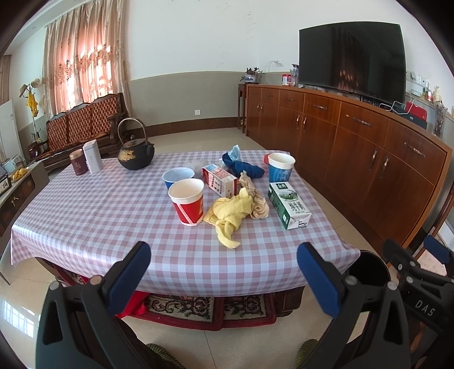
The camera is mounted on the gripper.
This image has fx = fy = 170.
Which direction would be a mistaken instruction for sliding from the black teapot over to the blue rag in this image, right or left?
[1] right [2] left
2
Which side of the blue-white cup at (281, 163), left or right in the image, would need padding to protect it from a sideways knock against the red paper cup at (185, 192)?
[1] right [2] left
2
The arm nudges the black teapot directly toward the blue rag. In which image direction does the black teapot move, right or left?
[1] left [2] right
2
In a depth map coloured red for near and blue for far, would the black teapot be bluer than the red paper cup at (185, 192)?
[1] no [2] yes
2
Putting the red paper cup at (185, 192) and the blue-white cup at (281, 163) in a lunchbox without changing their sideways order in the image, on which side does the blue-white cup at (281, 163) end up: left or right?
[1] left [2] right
2
